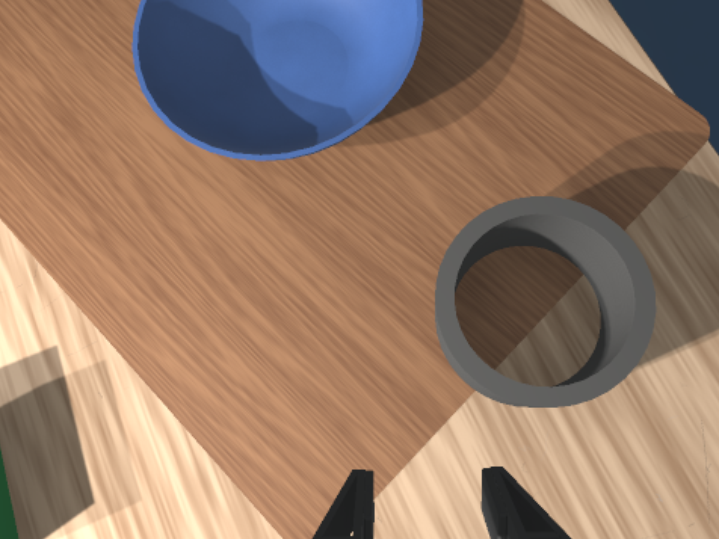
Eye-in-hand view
[request] What is the distance between the camera and the bowl near <277, 40>, in cm?
[reply] ~32.8 cm
[request] what depth is point <337, 299> at
(Unit: cm)
[reply] ~28.6 cm
[request] hey which is further back, point <666, 434> or point <419, 159>
[reply] point <419, 159>
